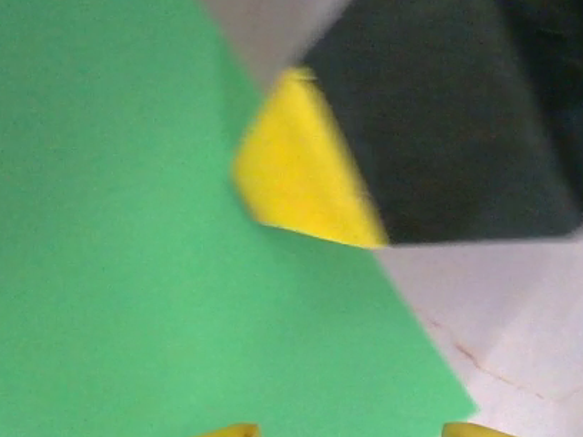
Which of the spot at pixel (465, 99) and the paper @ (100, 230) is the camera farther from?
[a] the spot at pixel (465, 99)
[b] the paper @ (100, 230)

b

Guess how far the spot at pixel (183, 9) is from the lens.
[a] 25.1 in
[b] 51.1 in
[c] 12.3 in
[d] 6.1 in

d

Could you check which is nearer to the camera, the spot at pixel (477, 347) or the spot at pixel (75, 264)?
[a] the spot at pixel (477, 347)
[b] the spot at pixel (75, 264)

b

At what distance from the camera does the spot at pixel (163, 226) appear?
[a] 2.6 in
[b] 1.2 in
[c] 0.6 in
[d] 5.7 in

d

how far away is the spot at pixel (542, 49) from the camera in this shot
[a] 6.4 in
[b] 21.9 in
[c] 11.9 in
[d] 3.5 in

d

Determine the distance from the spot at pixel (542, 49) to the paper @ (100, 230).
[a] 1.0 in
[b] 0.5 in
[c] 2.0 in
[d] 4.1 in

d

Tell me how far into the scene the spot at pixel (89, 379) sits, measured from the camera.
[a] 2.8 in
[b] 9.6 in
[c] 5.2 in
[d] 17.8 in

c

